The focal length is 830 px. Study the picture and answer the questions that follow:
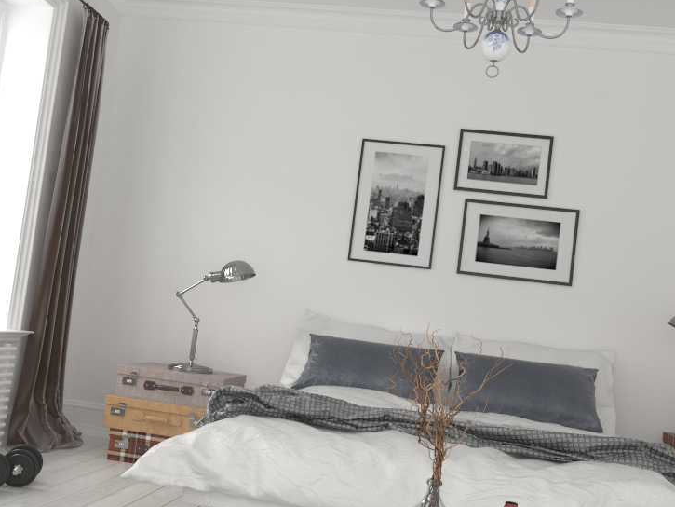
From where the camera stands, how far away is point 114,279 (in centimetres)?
563

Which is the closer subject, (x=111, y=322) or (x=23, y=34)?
(x=23, y=34)

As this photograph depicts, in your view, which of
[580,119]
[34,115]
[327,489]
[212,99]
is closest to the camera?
[327,489]

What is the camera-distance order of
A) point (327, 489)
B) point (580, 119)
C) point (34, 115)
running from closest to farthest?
point (327, 489)
point (34, 115)
point (580, 119)

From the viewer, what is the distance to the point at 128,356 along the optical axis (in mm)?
5562

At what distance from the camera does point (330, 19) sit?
219 inches

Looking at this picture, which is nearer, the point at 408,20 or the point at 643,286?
the point at 643,286

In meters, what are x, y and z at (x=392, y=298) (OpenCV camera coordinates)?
(0.36, 0.29, 5.34)

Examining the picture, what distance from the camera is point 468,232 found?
5307mm

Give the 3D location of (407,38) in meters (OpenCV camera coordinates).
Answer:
(0.46, -1.42, 5.50)

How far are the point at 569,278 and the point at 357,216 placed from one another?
55.4 inches

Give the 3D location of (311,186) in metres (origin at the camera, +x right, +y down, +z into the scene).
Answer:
(-0.17, -0.44, 5.50)

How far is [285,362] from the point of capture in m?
5.40

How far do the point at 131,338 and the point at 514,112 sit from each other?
294 centimetres

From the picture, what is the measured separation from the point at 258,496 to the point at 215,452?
23 cm

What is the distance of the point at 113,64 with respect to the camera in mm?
5761

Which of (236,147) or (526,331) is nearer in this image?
(526,331)

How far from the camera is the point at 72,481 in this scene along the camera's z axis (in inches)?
163

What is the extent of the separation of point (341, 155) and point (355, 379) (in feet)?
5.28

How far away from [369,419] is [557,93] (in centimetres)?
284

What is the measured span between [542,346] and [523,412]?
2.08 feet

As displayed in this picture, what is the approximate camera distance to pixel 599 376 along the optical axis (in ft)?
15.8

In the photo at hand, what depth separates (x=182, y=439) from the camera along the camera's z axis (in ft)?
10.3
